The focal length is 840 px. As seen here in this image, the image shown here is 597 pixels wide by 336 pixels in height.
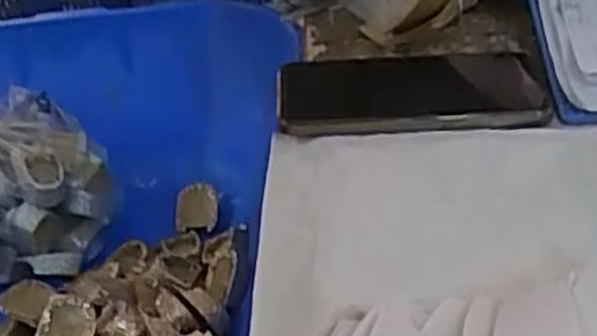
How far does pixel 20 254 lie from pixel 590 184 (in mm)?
520

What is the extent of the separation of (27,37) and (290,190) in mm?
563

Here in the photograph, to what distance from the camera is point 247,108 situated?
2.868 feet

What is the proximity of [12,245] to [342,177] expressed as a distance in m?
0.406

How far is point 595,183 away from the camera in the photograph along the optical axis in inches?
17.64

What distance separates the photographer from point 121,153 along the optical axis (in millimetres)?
942

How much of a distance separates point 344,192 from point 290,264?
0.208 ft

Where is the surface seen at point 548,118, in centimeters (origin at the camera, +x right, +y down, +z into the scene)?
(14.8, -2.9, 50.8)

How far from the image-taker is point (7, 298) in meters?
0.726

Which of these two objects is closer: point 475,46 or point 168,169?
point 475,46

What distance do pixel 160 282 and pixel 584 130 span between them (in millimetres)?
386

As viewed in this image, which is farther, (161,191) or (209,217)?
(161,191)

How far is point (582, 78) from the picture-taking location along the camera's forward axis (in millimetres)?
517

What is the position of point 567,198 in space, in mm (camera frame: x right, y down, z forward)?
(139, 16, 442)

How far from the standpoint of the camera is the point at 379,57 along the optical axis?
0.589 metres

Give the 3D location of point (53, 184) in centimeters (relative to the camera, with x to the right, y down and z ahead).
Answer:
(-22.1, 1.5, 74.7)

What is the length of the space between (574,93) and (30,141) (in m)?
0.494

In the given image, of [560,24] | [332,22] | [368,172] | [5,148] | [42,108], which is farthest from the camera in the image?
[42,108]

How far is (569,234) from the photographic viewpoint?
0.422m

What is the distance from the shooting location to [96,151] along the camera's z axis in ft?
2.652

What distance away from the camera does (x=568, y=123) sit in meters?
0.508

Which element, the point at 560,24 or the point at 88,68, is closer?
the point at 560,24

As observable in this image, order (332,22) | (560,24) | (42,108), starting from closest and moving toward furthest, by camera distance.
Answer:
(560,24) < (332,22) < (42,108)
